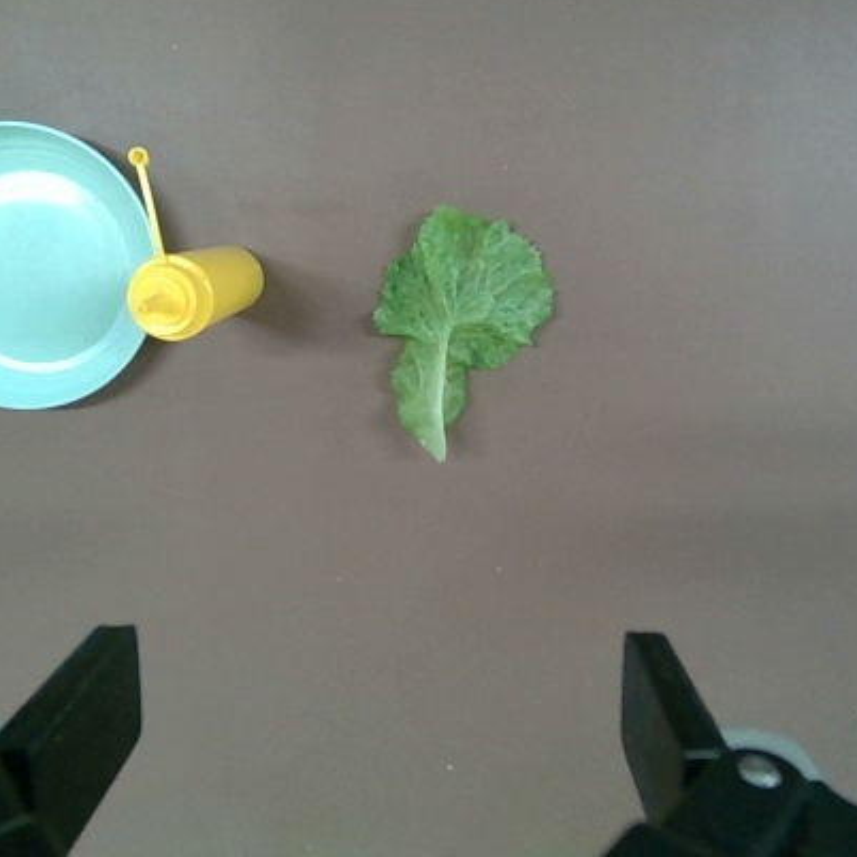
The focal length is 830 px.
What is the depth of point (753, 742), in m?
0.643
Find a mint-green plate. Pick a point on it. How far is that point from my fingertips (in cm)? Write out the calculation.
Where the fingertips would meet: at (390, 649), depth ≈ 16.4 cm
Mint-green plate: at (1, 263), depth ≈ 58.0 cm
Ahead = object depth - fingertip depth = 58.0 - 16.4 = 41.6 cm
Right of the fingertips ≈ -30.3 cm
Down from the fingertips ≈ -12.1 cm
Total distance = sqrt(ahead^2 + right^2 + down^2) = sqrt(41.6^2 + (-30.3)^2 + (-12.1)^2) = 52.9 cm
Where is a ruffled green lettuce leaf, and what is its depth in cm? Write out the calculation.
Location: (463, 301)
Opposite edges: (395, 392), (514, 231)
Span in the image = sqrt((514 - 395)^2 + (392 - 231)^2) = 200 px
Physical span ≈ 14.1 cm
Depth = focal length * physical span / span in the image = 830 * 14.1 / 200 = 58.5 cm
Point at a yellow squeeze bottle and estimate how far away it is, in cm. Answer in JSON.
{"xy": [192, 293], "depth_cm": 44.3}
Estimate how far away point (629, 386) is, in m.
0.600
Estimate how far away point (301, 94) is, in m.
0.569
